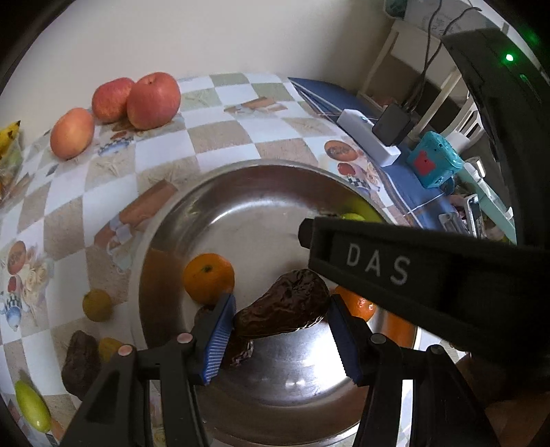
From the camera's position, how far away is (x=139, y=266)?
0.374 ft

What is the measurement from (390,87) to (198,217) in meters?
0.69

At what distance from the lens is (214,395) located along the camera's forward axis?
109 mm

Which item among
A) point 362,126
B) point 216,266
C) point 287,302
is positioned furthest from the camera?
point 362,126

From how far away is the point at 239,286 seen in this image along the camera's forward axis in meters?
0.16

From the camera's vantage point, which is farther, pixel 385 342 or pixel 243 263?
pixel 243 263

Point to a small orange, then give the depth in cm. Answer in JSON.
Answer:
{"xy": [208, 283], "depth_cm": 12.7}

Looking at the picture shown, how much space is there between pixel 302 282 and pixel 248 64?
437 mm

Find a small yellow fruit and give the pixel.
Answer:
(97, 304)

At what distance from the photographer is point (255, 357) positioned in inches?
5.41

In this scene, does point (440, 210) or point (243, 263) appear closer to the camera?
point (243, 263)

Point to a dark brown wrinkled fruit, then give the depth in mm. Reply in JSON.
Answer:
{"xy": [285, 306], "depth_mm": 104}

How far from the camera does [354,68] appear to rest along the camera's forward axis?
1.302ft

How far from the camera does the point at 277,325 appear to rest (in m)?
0.10

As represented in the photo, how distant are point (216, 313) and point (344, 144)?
26.7 cm

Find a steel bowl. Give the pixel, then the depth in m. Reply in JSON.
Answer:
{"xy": [254, 220], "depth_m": 0.185}

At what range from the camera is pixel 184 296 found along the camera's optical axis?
141 mm

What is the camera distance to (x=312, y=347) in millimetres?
151

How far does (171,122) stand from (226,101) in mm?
100

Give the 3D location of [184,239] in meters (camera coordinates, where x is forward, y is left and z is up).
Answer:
(0.152, 0.072, 0.002)

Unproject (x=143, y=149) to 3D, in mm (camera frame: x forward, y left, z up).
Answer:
(186, 152, 104)
